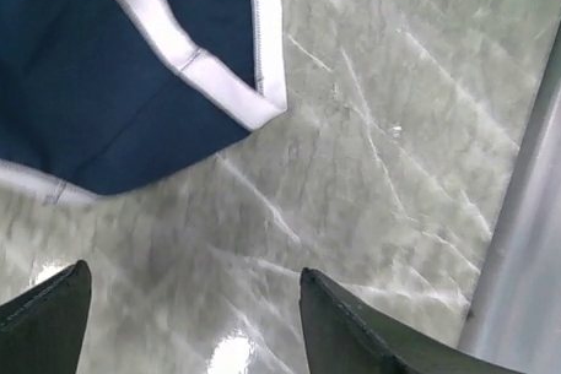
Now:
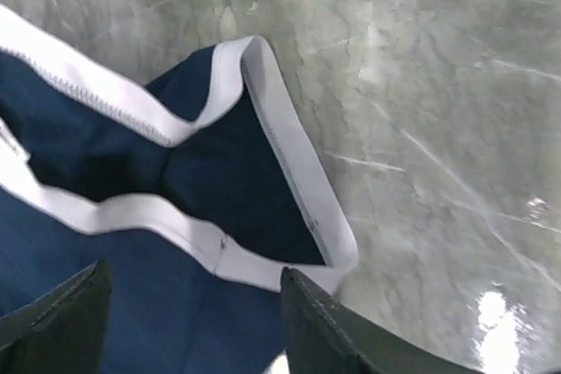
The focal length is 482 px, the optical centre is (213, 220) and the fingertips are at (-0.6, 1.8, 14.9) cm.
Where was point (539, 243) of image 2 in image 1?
[390, 154]
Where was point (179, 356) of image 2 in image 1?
[118, 127]
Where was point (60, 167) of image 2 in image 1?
out of view
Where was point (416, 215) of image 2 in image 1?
[328, 105]
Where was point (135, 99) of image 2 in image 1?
out of view
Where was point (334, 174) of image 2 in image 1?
[287, 52]
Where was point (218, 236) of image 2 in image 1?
[192, 49]
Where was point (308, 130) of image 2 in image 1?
[283, 14]
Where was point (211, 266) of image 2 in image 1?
[177, 69]
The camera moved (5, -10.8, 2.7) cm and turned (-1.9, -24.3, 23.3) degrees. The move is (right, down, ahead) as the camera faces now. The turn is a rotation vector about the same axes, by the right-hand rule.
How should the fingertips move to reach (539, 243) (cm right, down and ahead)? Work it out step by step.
In image 1: (390, 154)
Lens distortion: small
Corrected for the turn = (390, 154) rotated by (1.9, 24.3, -23.3) degrees = (617, -17)
Disparity in y = -17 - 243 = -260 px
Pixels from centre = -17 - 220 = -237 px
Depth = (focal length * move down - pixels from centre * move ahead) / disparity = (482 * (-10.8) - (-237) * 2.7) / (-260) = (-5205.6 - (-639.9)) / (-260) = -4565.7 / (-260) = 17.6 cm
Right of the camera ≈ 12.1 cm
Down from the camera ≈ 0.9 cm
Offset = (right, down, depth) - fingertips = (12.1, 0.9, 17.6) - (-0.6, 1.8, 14.9) = (12.7, -0.9, 2.7) cm
If I closed now, would that point be between the fingertips? no
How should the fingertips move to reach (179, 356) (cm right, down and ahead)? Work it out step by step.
In image 1: (118, 127)
Lens distortion: small
Corrected for the turn = (118, 127) rotated by (1.9, 24.3, -23.3) degrees = (287, 115)
Disparity in y = 115 - 356 = -241 px
Pixels from centre = 115 - 220 = -105 px
Depth = (focal length * move down - pixels from centre * move ahead) / disparity = (482 * (-10.8) - (-105) * 2.7) / (-241) = (-5205.6 - (-283.5)) / (-241) = -4922.1 / (-241) = 20.4 cm
Right of the camera = (x - centre x) * depth / focal length = (179 - 213) * 20.4 / 482 = -1.4 cm
Down from the camera = (y - centre y) * depth / focal length = (356 - 220) * 20.4 / 482 = 5.8 cm
Offset = (right, down, depth) - fingertips = (-1.4, 5.8, 20.4) - (-0.6, 1.8, 14.9) = (-0.8, 4.0, 5.5) cm
If I closed now, would that point be between the fingertips? no
